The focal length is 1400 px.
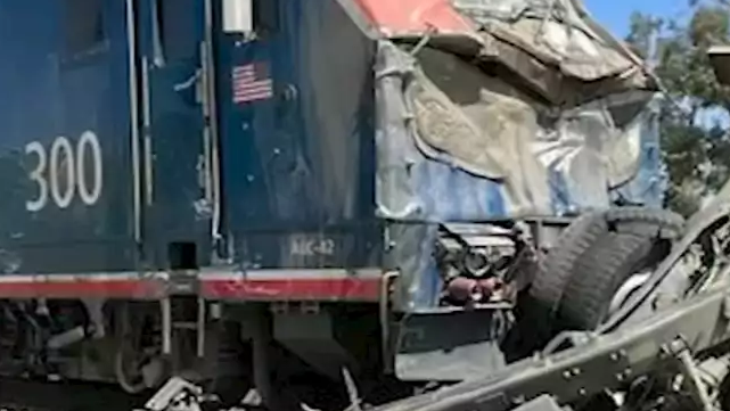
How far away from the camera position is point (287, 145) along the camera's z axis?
7370mm

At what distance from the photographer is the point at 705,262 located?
606cm

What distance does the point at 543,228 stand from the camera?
7.31 m

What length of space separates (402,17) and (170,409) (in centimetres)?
221

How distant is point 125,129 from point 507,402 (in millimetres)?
3858

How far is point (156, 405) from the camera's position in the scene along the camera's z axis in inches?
240

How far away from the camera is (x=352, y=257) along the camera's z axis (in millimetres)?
6912

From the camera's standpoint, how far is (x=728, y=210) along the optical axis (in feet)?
19.9

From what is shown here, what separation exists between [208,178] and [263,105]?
0.59 metres

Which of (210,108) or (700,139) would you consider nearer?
(210,108)

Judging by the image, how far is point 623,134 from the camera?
319 inches

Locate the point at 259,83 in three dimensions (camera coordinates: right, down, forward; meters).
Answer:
(-0.56, -0.64, 7.53)

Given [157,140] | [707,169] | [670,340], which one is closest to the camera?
[670,340]

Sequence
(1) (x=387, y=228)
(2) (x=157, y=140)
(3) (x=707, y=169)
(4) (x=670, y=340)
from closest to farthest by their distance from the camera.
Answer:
(4) (x=670, y=340), (1) (x=387, y=228), (2) (x=157, y=140), (3) (x=707, y=169)

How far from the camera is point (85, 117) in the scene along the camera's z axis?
9047mm

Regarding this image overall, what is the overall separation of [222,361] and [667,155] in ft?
26.1

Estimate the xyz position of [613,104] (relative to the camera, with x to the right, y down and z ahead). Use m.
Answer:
(1.42, -0.58, 7.97)

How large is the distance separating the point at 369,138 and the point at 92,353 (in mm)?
3373

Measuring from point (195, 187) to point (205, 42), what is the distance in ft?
2.64

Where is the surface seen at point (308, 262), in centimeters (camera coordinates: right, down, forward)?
(-29, 29, 719)

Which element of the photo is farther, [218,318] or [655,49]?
[655,49]

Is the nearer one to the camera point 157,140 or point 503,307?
point 503,307

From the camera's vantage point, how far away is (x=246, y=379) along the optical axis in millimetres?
8047
